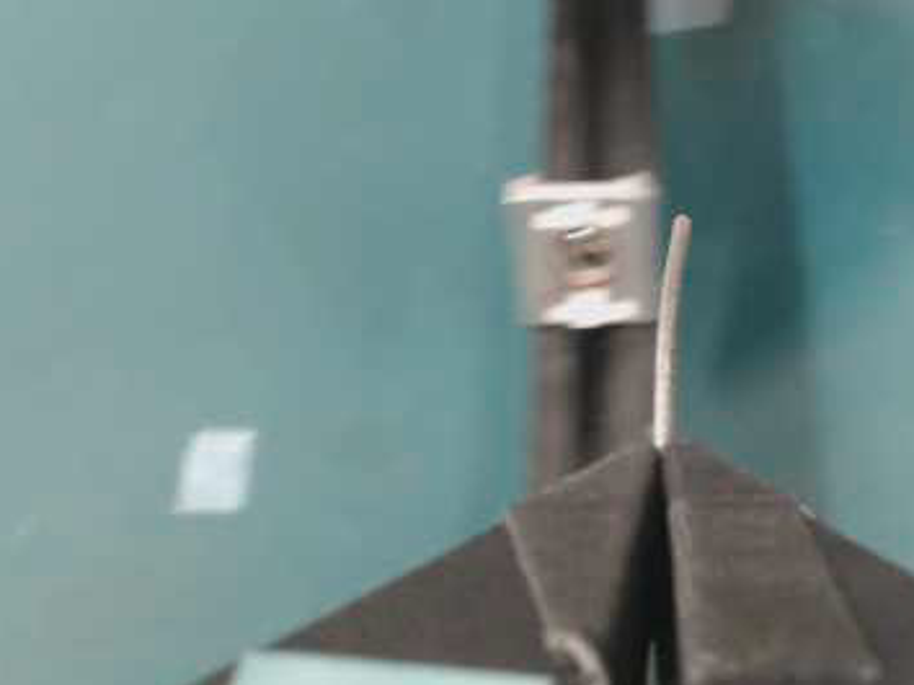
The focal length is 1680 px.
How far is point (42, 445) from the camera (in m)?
0.288
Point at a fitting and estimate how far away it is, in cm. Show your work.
Location: (582, 254)
Edge pixels: (516, 254), (655, 251)
Size in pixels = sqrt((655 - 516)^2 + (254 - 251)^2) = 139 px
Real size: about 2.0 cm
Depth = focal length * real size / size in pixels = 1680 * 2.0 / 139 = 24.2 cm
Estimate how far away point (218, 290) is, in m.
0.312
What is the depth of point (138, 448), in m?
0.288
